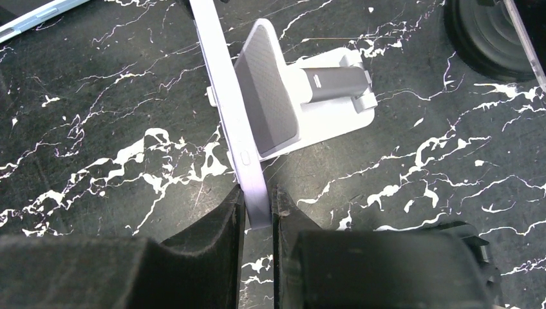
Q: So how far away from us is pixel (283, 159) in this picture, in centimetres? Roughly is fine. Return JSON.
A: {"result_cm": 23}
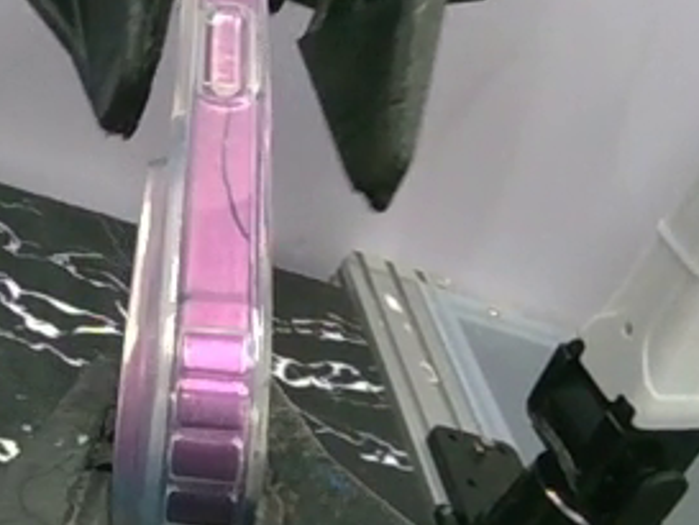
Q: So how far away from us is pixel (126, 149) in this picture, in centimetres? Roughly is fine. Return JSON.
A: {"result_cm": 76}
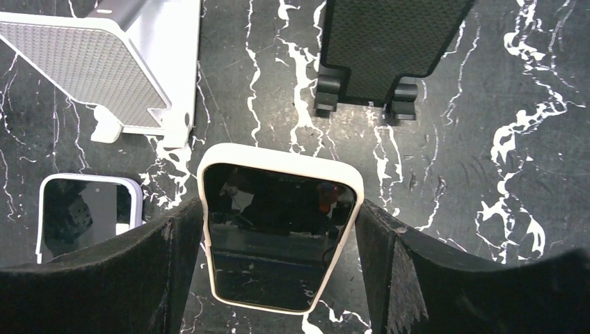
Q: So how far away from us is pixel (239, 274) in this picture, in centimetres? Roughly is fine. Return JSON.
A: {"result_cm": 18}
